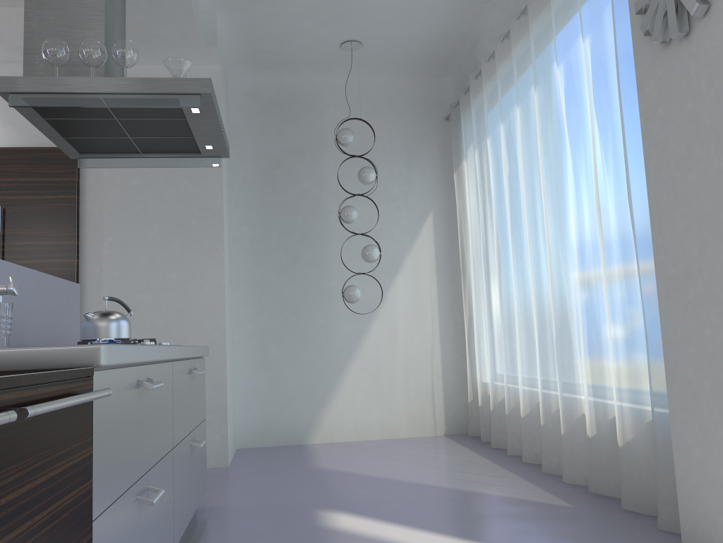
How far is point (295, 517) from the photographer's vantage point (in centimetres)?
327

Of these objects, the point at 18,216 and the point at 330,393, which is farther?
the point at 330,393

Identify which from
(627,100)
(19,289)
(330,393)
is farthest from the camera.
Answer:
(330,393)

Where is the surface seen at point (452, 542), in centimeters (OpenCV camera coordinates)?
(40, 119, 275)

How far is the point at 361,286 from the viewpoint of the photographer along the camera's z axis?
594cm

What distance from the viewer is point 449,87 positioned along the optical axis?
630cm

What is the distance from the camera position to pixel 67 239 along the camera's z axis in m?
4.77

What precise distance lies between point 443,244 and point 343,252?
3.23 feet

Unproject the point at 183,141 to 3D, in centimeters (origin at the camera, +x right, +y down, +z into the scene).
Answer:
(-99, -72, 348)

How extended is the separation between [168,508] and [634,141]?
2.58 m

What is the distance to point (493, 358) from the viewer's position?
5.01 m

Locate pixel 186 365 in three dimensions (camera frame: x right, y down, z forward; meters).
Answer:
(-0.83, 0.44, 2.96)

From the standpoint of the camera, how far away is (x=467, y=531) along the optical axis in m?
2.90

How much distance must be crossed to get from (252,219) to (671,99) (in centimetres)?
405

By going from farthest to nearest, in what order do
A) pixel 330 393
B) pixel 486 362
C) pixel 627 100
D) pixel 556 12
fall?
pixel 330 393
pixel 486 362
pixel 556 12
pixel 627 100

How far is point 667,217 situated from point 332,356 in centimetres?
371

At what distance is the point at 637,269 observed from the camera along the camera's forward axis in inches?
121

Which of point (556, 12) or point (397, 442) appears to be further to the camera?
point (397, 442)

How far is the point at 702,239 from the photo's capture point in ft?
7.90

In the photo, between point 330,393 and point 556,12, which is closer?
point 556,12

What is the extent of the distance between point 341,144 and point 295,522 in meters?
3.24

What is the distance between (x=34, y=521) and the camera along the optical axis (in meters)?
1.14

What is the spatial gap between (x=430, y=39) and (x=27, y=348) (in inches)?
188
